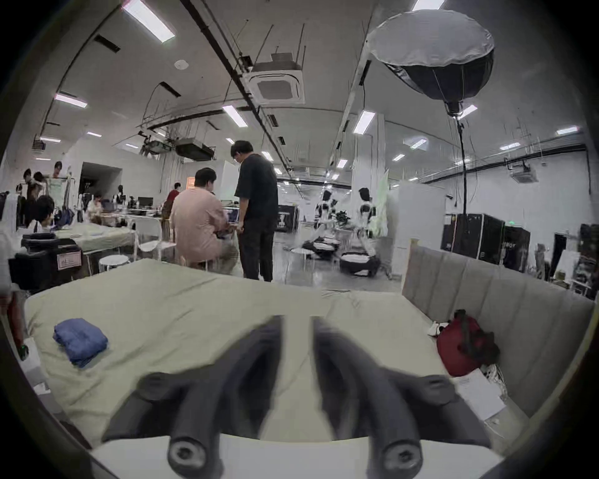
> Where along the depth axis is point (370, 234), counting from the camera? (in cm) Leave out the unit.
299.2
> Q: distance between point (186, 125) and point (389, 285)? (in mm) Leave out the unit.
8982
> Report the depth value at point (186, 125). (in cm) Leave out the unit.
561.6
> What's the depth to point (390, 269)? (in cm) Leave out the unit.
296.5
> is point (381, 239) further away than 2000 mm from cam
yes
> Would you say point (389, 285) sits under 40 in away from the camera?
no
